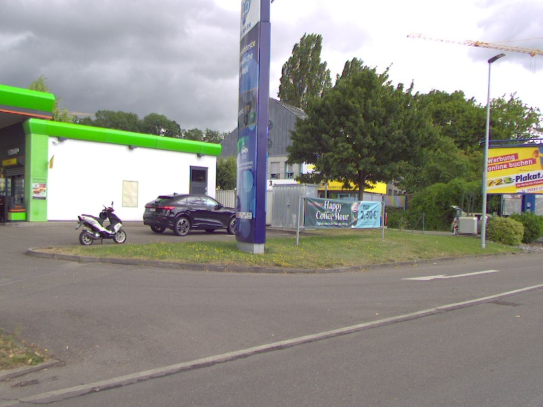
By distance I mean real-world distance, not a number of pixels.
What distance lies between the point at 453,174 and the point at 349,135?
27.1 metres

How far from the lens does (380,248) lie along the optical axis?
17.5 m

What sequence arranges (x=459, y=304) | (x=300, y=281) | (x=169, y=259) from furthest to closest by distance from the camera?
1. (x=169, y=259)
2. (x=300, y=281)
3. (x=459, y=304)

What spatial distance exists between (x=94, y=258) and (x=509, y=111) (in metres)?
61.0

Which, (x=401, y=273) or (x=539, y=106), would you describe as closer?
(x=401, y=273)

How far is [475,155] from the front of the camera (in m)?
58.4

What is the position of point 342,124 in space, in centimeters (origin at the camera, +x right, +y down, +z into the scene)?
(335, -367, 2520)

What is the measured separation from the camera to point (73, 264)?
1089 centimetres

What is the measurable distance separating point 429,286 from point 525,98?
209 feet

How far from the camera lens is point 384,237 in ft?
66.1

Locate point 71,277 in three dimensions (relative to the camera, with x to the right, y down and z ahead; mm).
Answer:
(-3882, 1372, 9356)

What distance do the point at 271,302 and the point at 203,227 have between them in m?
12.2

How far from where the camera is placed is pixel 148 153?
79.6ft

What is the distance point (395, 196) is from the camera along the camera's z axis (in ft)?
161

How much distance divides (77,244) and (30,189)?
27.8ft

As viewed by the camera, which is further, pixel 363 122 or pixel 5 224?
pixel 363 122

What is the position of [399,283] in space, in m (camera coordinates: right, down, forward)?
(2.85, 1.75, 11.85)

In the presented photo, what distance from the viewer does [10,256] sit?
36.4 feet

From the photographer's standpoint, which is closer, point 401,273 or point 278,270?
point 278,270

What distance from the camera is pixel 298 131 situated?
24.9 m

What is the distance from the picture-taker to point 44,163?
20.3 meters

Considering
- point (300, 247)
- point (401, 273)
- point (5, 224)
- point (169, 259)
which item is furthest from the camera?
point (5, 224)

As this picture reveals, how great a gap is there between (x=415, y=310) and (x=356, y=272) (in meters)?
4.73
